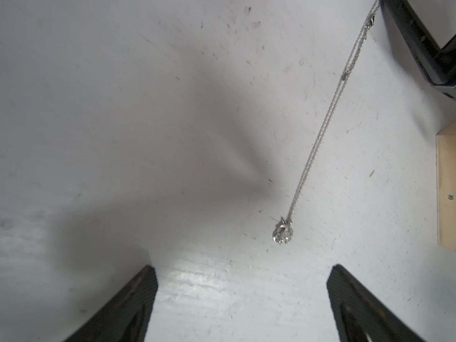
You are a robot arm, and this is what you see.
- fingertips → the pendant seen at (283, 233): 5 cm
